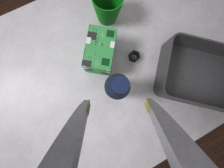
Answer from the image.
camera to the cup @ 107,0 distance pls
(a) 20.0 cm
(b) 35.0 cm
b
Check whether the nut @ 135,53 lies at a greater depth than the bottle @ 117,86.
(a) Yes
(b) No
a
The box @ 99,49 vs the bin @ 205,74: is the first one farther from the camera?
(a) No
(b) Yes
a
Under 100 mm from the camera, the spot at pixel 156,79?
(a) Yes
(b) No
b
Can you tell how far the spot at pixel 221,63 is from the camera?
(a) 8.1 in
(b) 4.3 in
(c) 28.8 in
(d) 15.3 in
d
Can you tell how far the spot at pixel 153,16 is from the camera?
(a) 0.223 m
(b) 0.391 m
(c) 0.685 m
b
